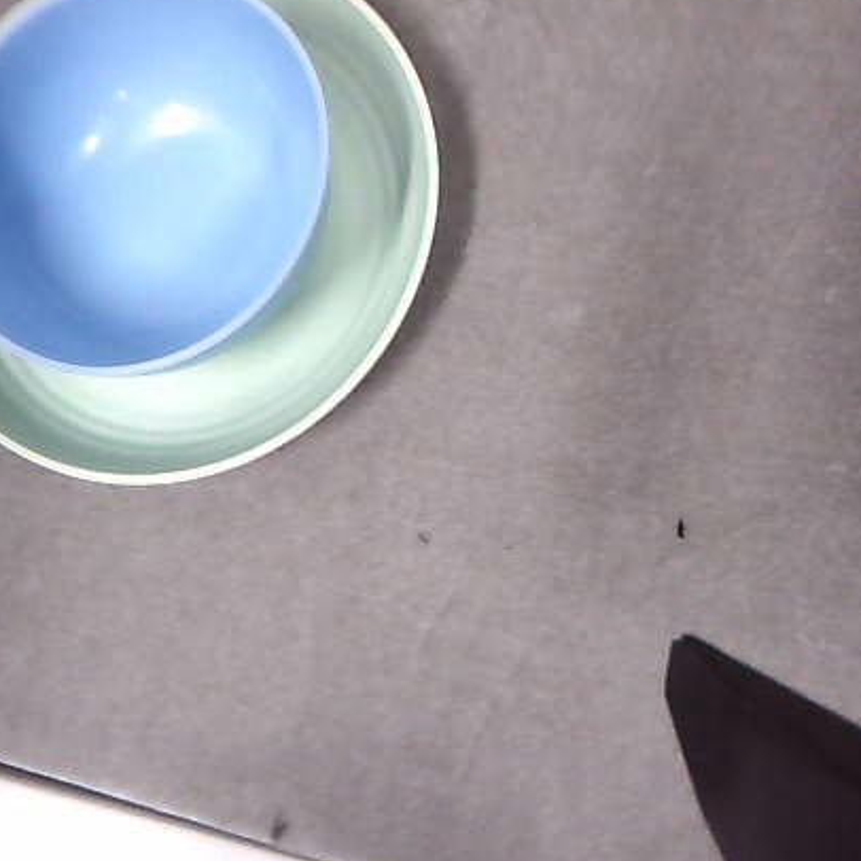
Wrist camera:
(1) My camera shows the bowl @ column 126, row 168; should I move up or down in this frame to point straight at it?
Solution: up
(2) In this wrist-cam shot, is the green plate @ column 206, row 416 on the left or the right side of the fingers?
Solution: left
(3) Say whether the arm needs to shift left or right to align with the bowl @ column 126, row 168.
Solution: left
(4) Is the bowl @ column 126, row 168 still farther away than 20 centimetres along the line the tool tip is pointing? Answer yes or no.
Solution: yes
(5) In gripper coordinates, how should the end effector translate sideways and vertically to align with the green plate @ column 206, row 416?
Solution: left by 4.0 centimetres, down by 4.4 centimetres
